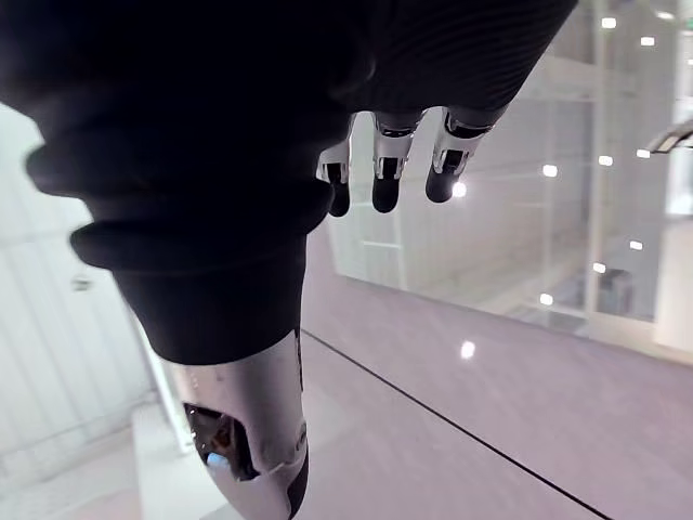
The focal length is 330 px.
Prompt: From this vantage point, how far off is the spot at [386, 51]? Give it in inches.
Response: roughly 2.6 inches

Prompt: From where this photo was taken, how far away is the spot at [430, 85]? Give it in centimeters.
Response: roughly 7.8 centimeters

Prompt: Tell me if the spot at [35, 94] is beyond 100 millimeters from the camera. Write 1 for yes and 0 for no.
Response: 0

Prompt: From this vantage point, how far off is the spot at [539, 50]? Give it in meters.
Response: roughly 0.073 meters

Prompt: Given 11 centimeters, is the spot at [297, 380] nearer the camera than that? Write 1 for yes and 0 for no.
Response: 1

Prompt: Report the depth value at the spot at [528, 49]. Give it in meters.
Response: roughly 0.071 meters

